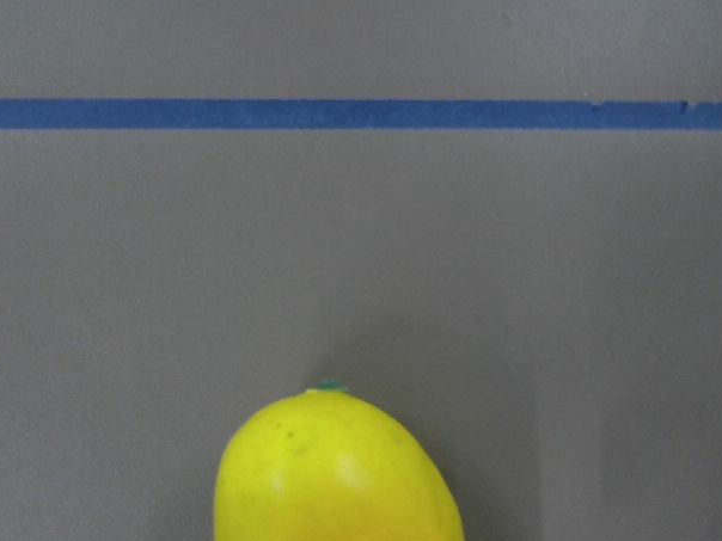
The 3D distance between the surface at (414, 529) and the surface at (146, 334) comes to 10.2 cm.
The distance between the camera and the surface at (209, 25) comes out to 18.4 cm.
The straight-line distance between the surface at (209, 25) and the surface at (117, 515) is 16.0 cm.
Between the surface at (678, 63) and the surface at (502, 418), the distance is 13.5 cm.
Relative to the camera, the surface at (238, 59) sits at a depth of 18.4 cm.
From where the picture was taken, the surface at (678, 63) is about 19.1 cm away.
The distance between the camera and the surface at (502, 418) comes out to 17.9 cm.
